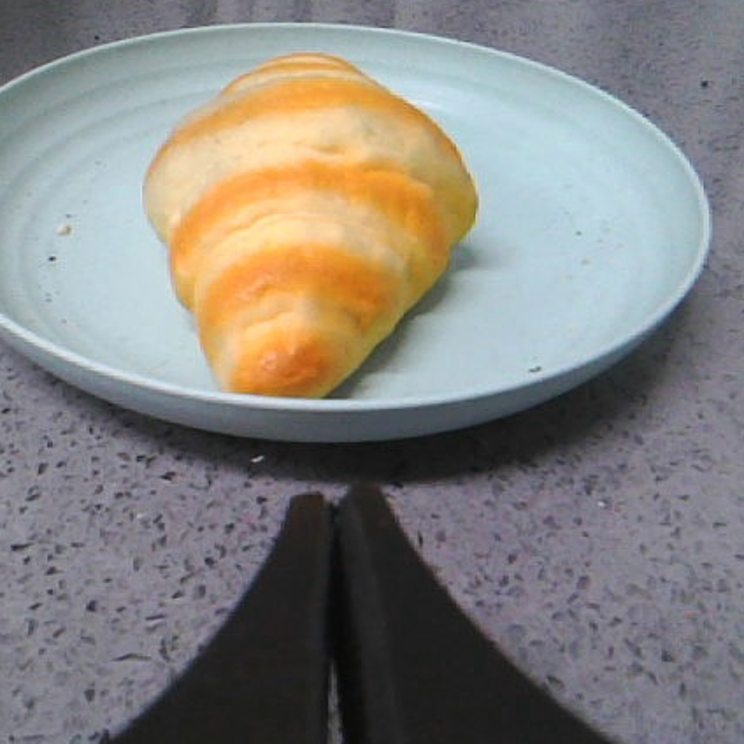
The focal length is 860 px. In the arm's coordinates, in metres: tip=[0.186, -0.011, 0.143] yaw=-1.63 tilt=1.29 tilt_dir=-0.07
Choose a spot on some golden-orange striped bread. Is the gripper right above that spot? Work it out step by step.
Golden-orange striped bread: pixel (300, 218)
Spot straight below the gripper: (341, 724)
Error right in the image ≈ -0.008 m
Error up in the image ≈ 0.095 m
Image right, in the arm's axes = (cos(yaw), sin(yaw)) = (cos(-1.63), sin(-1.63)) = (-0.059, -0.998)
Image up, in the arm's axes = (-sin(yaw), cos(yaw)) = (0.998, -0.059)
Move = error right * image right + error up * image up = -0.008 * (-0.059, -0.998) + 0.095 * (0.998, -0.059) = (0.095, 0.002) m
Goal = tip + move = (0.186, -0.011) + (0.095, 0.002) = (0.281, -0.009) m
Distance to move = sqrt(0.095^2 + 0.002^2) = 0.095 m
Lined up (within 0.02 m)? 0.095 >= 0.02, so no
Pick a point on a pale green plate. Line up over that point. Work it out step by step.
Pale green plate: pixel (597, 271)
Spot straight below the gripper: (341, 724)
Error right in the image ≈ 0.074 m
Error up in the image ≈ 0.124 m
Image right, in the arm's axes = (cos(yaw), sin(yaw)) = (cos(-1.63), sin(-1.63)) = (-0.059, -0.998)
Image up, in the arm's axes = (-sin(yaw), cos(yaw)) = (0.998, -0.059)
Move = error right * image right + error up * image up = 0.074 * (-0.059, -0.998) + 0.124 * (0.998, -0.059) = (0.119, -0.081) m
Goal = tip + move = (0.186, -0.011) + (0.119, -0.081) = (0.305, -0.092) m
Distance to move = sqrt(0.119^2 + (-0.081)^2) = 0.144 m
Already lined up (within 0.02 m)? 0.144 >= 0.02, so no
